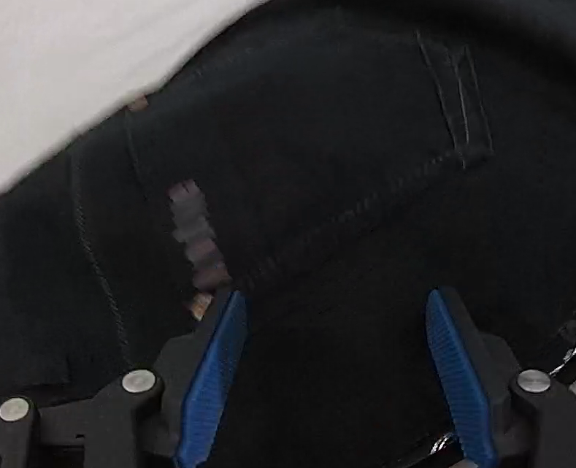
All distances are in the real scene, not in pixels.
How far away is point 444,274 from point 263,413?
0.071m

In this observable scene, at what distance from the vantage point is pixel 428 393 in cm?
12.4

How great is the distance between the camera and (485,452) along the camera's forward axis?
6.8 centimetres

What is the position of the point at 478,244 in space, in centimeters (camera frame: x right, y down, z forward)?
(6.1, 0.5, 13.5)

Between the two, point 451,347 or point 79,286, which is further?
point 79,286

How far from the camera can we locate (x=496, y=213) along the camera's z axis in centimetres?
13.7

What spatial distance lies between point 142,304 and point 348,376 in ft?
0.248

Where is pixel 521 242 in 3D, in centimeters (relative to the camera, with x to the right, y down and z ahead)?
(7.5, 0.4, 13.2)

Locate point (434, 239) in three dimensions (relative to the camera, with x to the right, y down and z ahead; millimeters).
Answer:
(47, 2, 140)

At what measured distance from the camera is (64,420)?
0.254 feet

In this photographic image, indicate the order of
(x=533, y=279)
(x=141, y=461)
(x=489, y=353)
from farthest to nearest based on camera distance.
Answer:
(x=533, y=279) > (x=489, y=353) > (x=141, y=461)

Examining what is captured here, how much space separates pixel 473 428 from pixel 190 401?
0.055 meters

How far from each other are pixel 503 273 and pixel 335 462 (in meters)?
0.078

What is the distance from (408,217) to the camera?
0.474 ft

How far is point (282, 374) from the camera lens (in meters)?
0.136

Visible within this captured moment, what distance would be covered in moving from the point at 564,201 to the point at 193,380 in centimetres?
12.9

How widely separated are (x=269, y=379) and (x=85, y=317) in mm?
74

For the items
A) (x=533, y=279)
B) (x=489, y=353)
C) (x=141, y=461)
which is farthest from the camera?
(x=533, y=279)

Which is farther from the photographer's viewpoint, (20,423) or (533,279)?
(533,279)

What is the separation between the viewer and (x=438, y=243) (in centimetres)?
13.9

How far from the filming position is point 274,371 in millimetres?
136

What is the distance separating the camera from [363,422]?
125 millimetres

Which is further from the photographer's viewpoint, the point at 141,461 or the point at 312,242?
the point at 312,242
